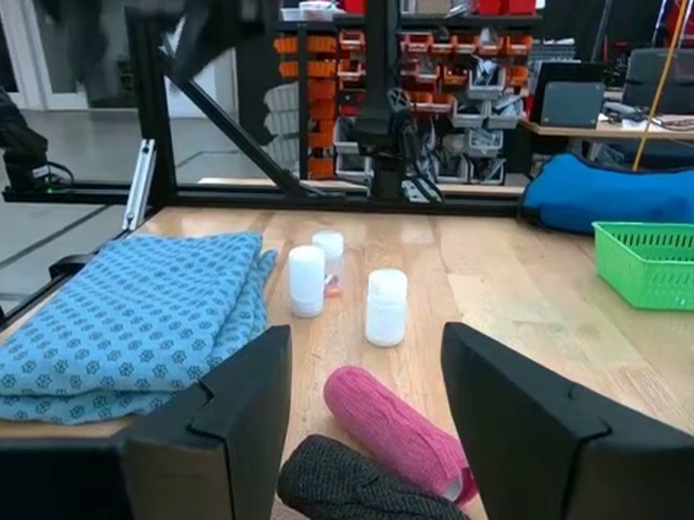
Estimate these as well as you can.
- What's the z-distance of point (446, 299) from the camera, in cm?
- 48.7 centimeters
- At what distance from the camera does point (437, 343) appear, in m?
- 0.411 meters
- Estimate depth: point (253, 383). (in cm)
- 7.3 centimeters
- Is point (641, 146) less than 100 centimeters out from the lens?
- no
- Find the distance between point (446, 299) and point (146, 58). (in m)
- 0.537 meters
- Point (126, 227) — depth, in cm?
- 64.6 centimeters
